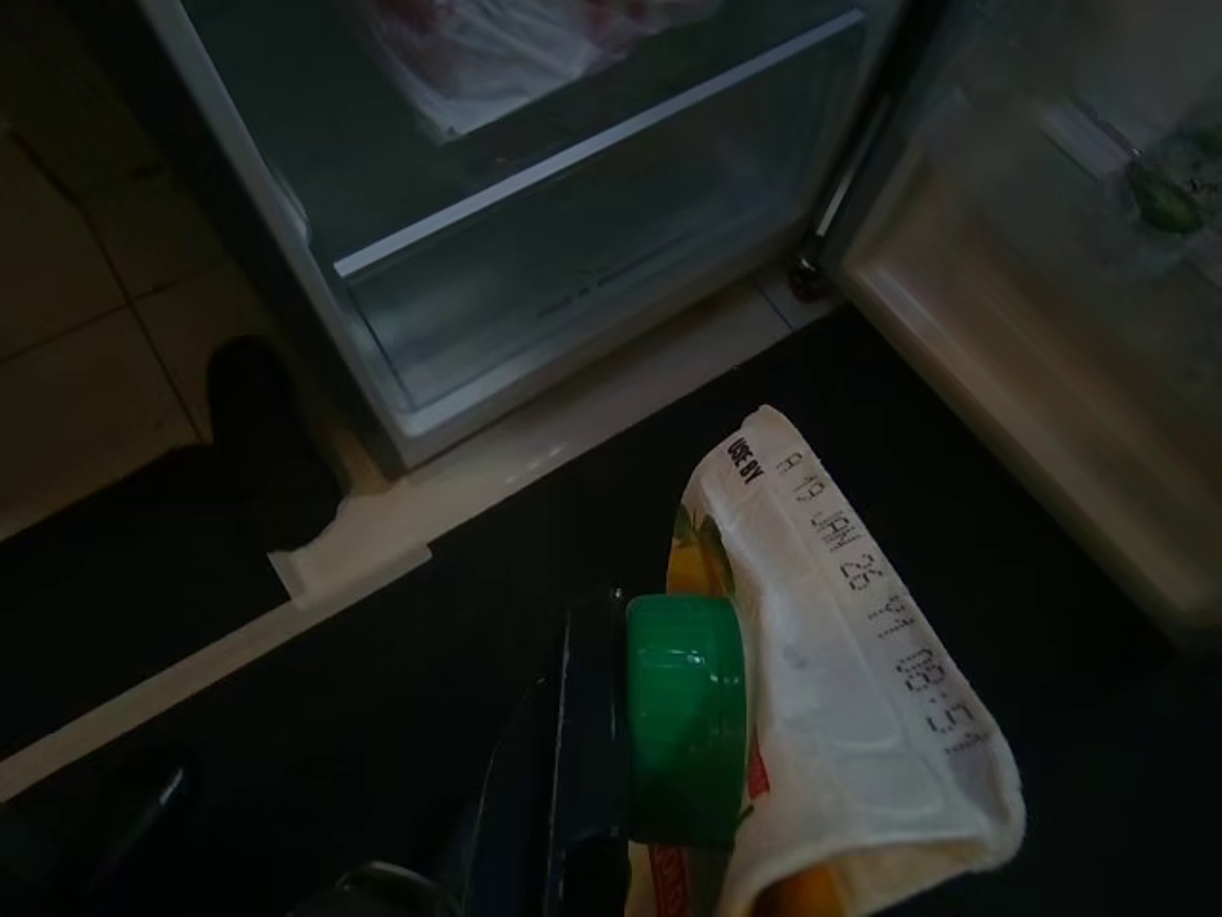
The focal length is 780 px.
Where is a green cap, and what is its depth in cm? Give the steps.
Location: (684, 640)
Edge pixels: (686, 597), (686, 845)
Span in pixels = 845 - 597 = 248 px
Actual span ≈ 2.6 cm
Depth = focal length * actual span / span in pixels = 780 * 2.6 / 248 = 8.2 cm
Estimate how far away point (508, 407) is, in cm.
74.7
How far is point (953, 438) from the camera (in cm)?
77.5
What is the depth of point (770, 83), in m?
0.602
